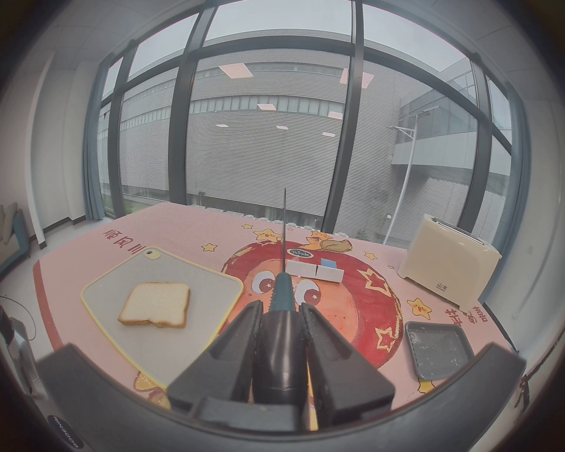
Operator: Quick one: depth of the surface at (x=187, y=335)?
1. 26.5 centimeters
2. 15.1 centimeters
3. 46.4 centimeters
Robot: 2. 15.1 centimeters
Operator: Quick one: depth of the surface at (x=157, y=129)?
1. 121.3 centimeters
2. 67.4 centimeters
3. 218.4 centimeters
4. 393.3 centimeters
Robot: 1. 121.3 centimeters
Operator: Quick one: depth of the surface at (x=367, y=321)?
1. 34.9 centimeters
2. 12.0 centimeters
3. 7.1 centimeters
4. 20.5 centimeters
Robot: 4. 20.5 centimeters
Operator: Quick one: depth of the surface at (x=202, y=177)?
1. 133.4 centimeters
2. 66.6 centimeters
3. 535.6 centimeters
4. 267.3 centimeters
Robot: 1. 133.4 centimeters
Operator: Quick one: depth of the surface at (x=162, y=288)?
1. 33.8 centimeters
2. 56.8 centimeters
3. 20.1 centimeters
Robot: 3. 20.1 centimeters
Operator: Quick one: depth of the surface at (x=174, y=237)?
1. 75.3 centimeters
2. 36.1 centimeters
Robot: 2. 36.1 centimeters
